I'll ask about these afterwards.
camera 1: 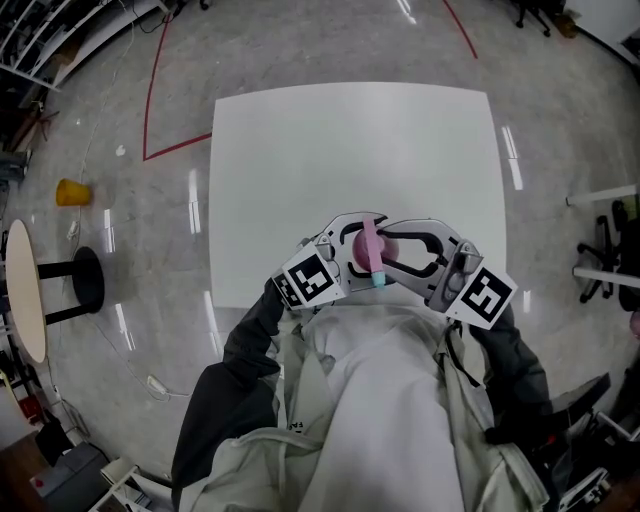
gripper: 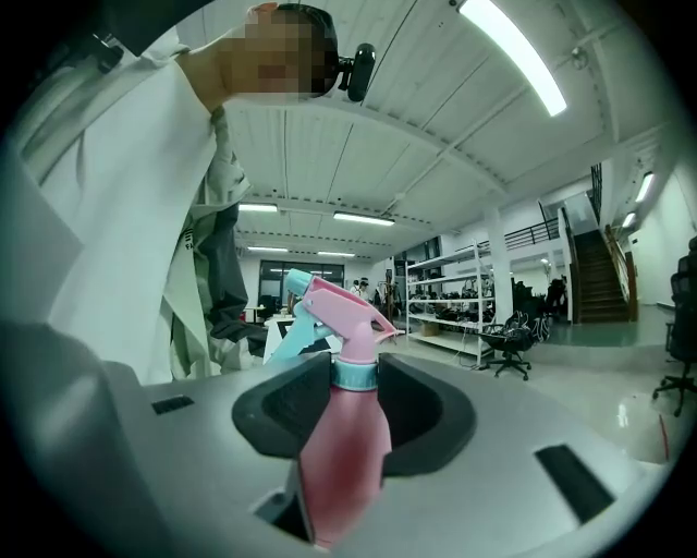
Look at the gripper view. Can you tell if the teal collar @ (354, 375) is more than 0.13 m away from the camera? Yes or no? no
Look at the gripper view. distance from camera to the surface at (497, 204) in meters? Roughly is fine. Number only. 2.1
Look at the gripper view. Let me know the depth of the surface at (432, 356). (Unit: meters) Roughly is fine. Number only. 2.5
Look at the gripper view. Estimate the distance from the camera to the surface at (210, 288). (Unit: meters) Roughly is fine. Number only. 0.4
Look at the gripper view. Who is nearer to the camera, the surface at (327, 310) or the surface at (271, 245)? surface at (327, 310)
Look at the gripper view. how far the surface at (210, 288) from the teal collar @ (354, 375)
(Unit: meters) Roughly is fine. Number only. 0.5
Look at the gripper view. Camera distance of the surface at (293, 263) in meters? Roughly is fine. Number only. 4.9
